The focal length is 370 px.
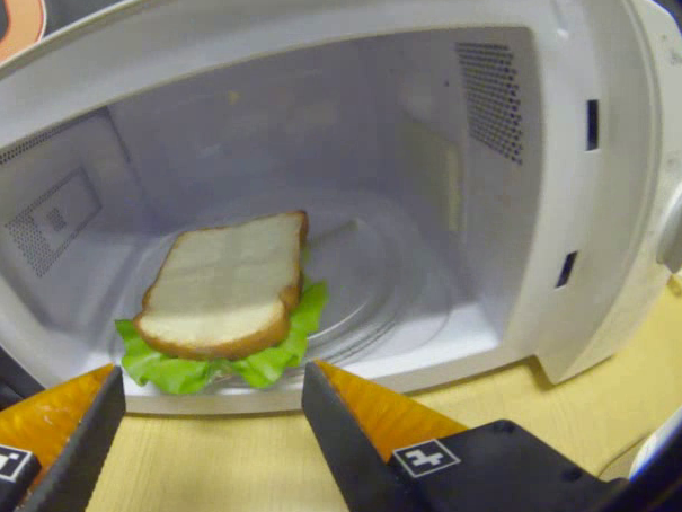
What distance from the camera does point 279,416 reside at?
0.648 feet

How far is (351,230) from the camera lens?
0.302m

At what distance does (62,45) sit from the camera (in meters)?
0.066

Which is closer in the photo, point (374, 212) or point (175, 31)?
point (175, 31)

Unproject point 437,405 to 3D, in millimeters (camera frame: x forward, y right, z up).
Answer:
(200, 67, -100)

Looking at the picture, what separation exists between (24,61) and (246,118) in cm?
28.2

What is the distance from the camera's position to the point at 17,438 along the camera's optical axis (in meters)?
0.058

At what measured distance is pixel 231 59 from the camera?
0.290ft

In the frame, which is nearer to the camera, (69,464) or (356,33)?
(69,464)

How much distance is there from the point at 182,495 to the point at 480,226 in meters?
0.235

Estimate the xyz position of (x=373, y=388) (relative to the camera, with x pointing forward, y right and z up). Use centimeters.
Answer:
(12.7, 1.6, -5.4)

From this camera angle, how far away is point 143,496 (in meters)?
0.141

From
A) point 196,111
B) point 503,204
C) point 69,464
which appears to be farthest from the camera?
point 196,111

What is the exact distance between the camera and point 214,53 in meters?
0.085

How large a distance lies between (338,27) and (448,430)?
138 mm

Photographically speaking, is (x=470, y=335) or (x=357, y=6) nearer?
(x=357, y=6)

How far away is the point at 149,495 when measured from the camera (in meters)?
0.142

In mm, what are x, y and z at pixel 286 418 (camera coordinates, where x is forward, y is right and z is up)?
(196, -24, -110)

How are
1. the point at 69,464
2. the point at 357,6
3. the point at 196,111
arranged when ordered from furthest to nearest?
the point at 196,111
the point at 357,6
the point at 69,464

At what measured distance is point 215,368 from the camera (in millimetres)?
170

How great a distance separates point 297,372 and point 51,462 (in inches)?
5.21

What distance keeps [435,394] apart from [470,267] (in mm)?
86

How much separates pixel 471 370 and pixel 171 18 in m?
0.224
